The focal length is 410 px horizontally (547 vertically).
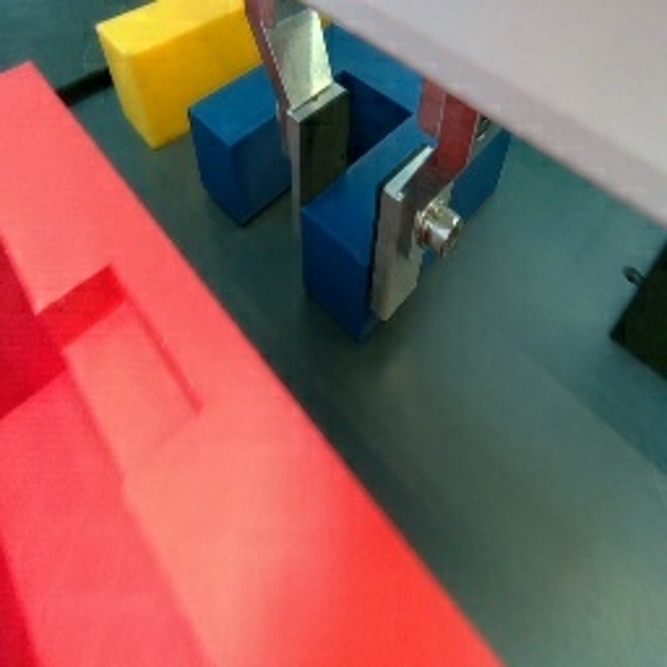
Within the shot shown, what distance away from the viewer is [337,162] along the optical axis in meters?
0.163

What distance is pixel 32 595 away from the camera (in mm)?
104

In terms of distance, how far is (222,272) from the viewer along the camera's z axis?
17.0 cm

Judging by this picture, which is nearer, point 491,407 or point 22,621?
point 22,621

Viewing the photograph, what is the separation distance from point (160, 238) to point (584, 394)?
14.0 centimetres

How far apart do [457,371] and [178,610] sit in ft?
0.339

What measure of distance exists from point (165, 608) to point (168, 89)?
18.2 centimetres

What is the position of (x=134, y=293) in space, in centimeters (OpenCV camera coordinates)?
(-4.3, -0.7, 9.1)

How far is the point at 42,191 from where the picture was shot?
4.28 inches

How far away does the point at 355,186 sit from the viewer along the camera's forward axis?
161mm

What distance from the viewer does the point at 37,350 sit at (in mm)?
126

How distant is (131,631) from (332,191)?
12.4 cm

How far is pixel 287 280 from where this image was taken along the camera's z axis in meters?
0.167

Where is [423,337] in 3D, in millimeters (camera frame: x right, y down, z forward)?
(36, 0, 152)

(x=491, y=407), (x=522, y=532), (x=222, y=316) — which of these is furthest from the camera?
(x=491, y=407)

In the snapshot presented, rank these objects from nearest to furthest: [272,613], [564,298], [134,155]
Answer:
1. [272,613]
2. [564,298]
3. [134,155]

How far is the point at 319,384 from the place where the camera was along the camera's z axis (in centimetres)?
14.3

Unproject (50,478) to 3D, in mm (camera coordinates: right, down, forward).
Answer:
(-81, 31, 118)

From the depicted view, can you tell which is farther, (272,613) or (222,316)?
(222,316)

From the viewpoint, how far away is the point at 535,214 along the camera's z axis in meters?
0.185

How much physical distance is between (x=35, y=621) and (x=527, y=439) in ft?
0.473

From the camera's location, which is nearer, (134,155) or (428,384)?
(428,384)

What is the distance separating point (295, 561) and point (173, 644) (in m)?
0.055
